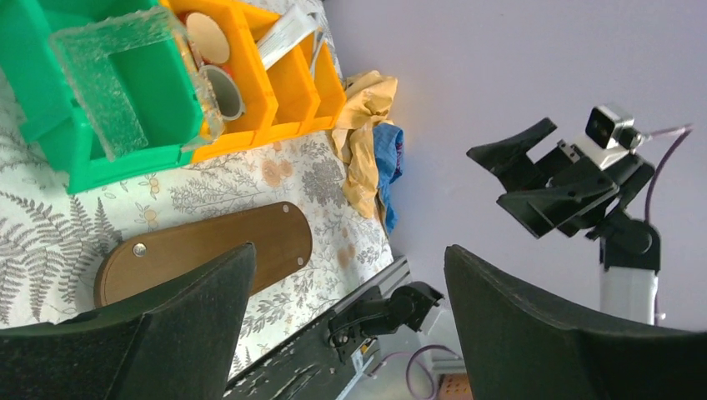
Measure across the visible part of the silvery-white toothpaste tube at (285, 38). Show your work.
True size ~ 4.0 cm
Edge pixels: (274, 25), (292, 47)
Size in pixels = sqrt((292 - 274)**2 + (47 - 25)**2) = 28 px
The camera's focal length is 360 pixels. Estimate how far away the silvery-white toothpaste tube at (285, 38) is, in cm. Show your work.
Depth = focal length * true size / size in pixels = 360 * 4.0 / 28 = 51.4 cm
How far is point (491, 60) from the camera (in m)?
0.810
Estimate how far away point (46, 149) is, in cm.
28.9
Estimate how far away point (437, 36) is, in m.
0.850
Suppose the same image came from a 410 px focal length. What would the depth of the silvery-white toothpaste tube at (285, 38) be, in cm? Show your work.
Depth = focal length * true size / size in pixels = 410 * 4.0 / 28 = 58.6 cm
